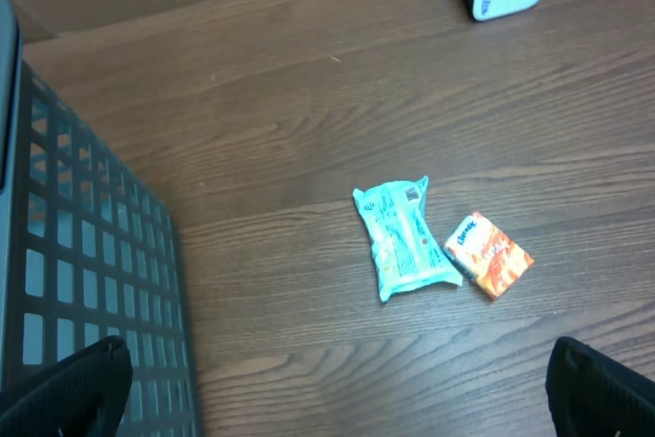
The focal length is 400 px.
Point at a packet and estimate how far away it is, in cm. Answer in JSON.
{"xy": [413, 265], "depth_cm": 39.1}
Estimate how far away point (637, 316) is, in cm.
36.9
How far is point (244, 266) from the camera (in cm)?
44.8
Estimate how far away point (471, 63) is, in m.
0.493
